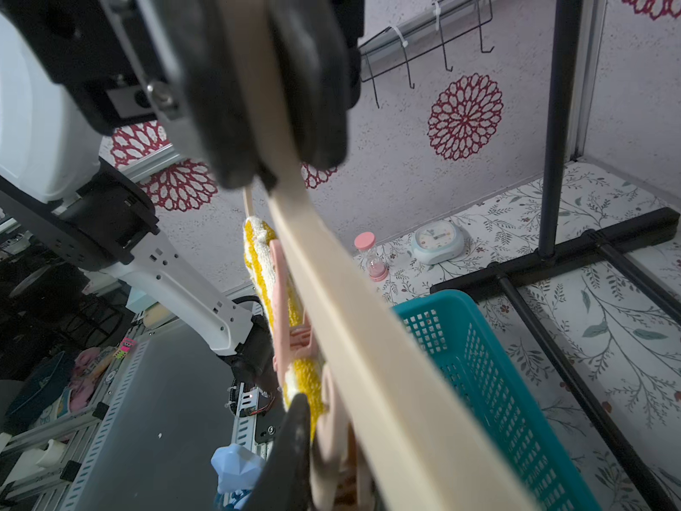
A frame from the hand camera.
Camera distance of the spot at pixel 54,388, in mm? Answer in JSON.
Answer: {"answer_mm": 1121}
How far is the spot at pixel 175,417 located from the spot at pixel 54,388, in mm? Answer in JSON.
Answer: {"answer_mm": 953}
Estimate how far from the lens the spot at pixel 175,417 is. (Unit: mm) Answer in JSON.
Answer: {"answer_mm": 594}
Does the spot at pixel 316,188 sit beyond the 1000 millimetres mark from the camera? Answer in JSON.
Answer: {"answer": false}
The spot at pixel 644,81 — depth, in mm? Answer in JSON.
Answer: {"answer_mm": 498}
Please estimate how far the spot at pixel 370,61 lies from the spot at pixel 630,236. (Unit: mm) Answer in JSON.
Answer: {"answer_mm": 515}
